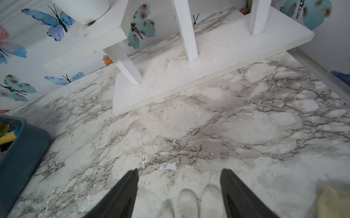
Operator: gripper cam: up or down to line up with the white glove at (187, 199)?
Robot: It has to go down to point at the white glove at (187, 199).
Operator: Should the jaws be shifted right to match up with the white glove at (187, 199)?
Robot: Yes.
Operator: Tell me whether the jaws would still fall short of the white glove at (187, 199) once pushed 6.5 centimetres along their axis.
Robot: No.
